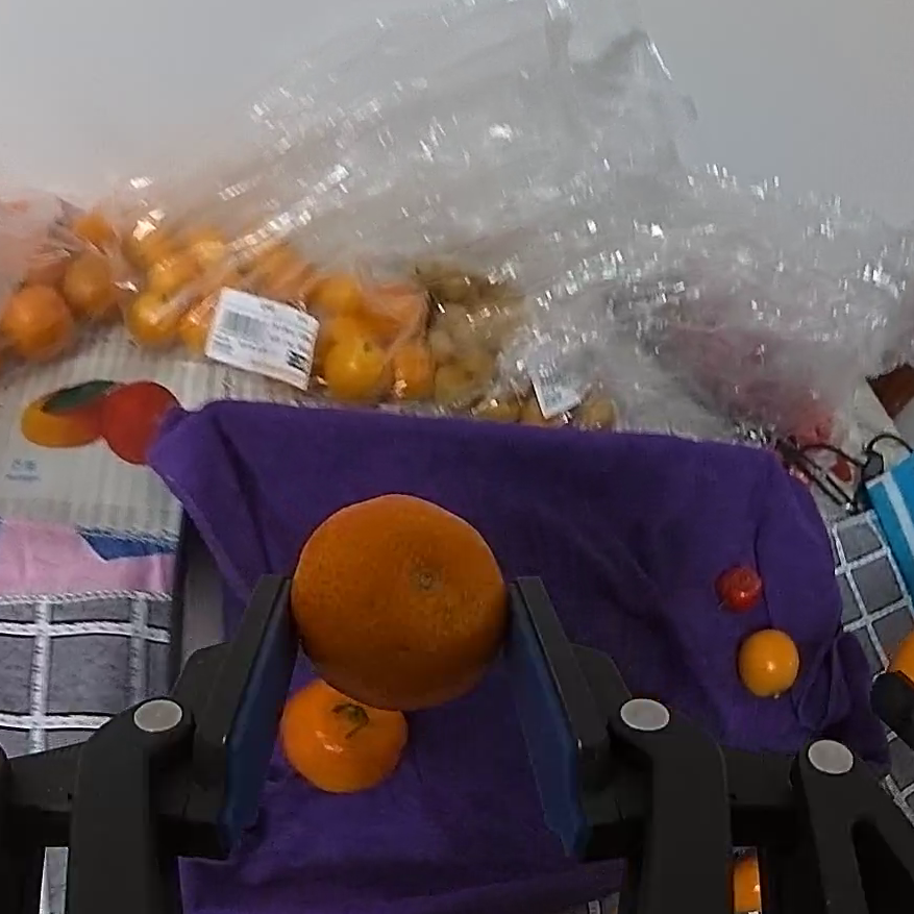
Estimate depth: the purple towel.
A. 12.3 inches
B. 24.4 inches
A
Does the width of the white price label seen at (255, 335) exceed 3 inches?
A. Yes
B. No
B
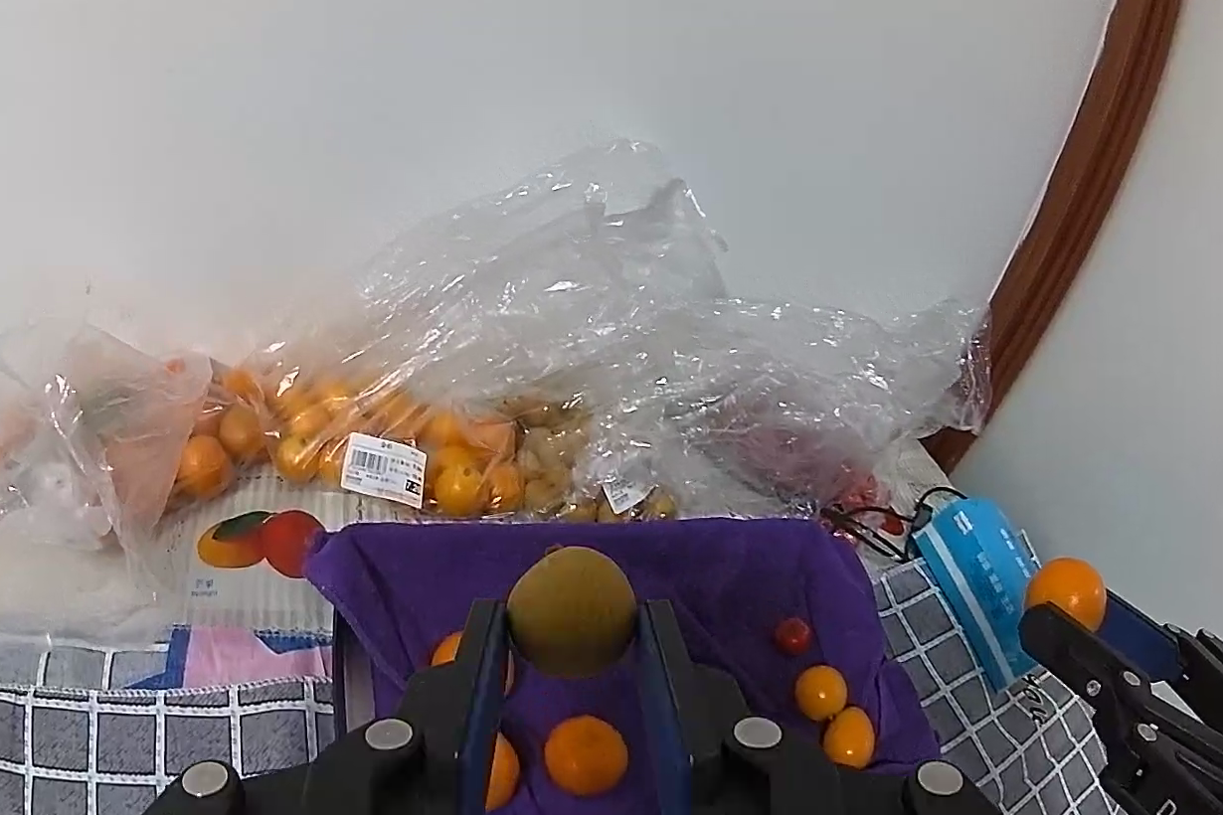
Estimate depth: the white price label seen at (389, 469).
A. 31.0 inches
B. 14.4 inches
B
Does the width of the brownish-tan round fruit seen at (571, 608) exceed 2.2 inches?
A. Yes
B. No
B
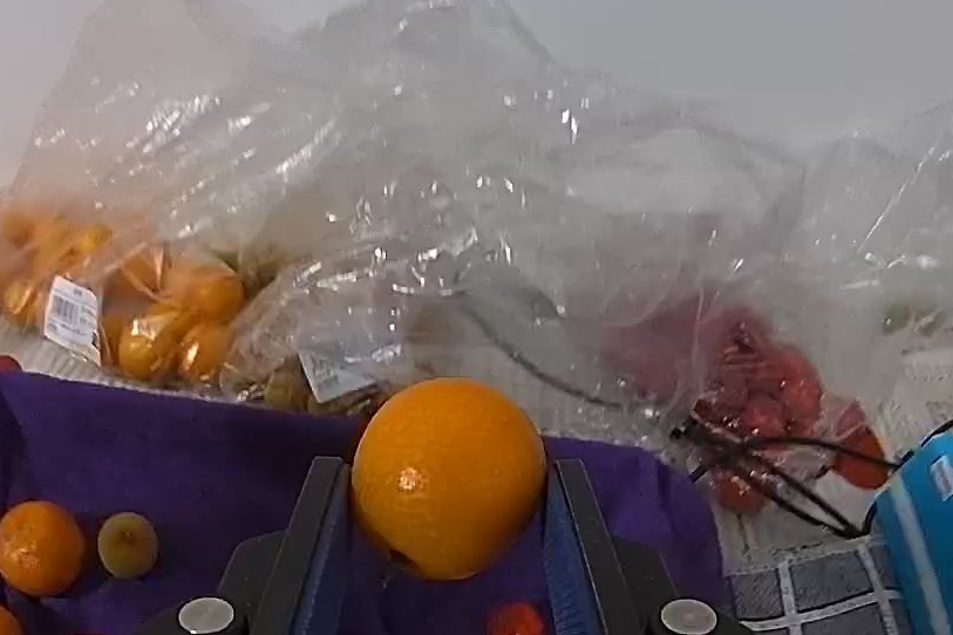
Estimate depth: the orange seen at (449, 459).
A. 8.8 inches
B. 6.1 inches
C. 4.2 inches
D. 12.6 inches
C
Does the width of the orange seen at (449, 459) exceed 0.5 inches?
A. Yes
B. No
A
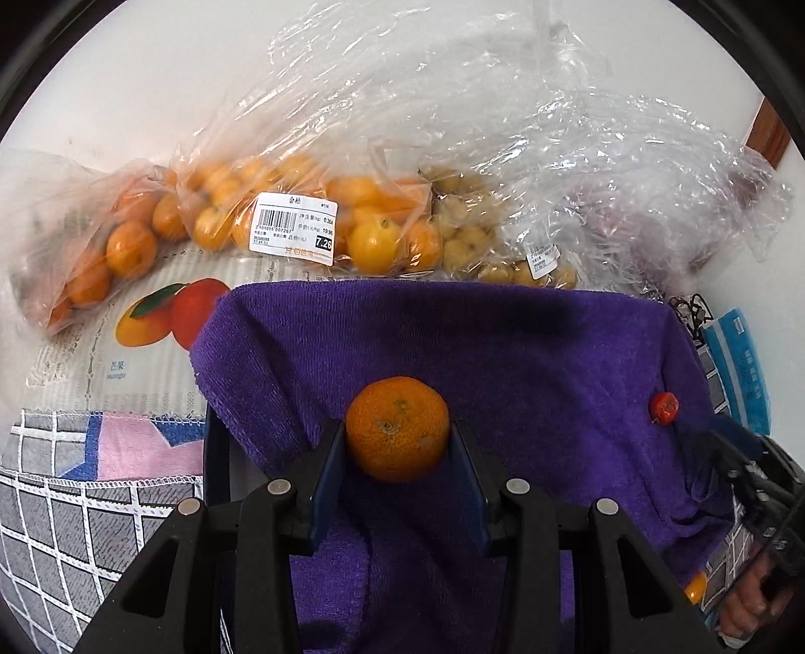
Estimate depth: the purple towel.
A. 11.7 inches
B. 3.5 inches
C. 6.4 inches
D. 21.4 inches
C
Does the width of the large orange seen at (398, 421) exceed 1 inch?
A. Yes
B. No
A
